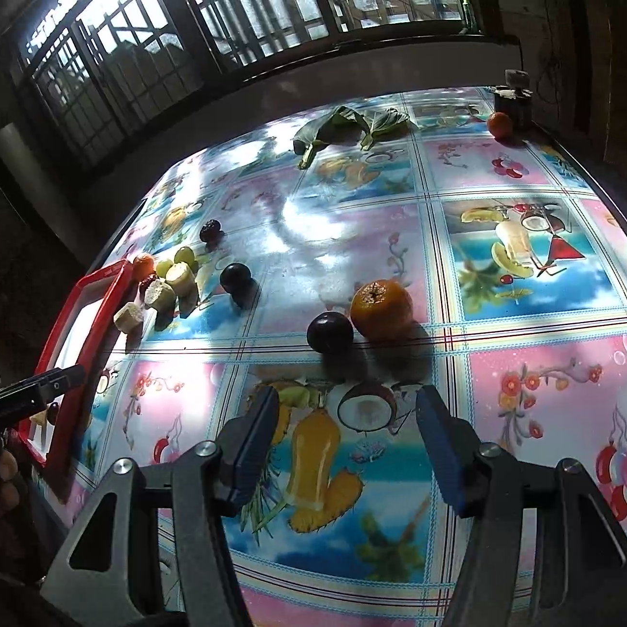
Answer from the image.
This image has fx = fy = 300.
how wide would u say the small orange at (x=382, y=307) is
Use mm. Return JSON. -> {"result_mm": 36}
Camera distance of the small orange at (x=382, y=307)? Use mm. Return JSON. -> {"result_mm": 163}
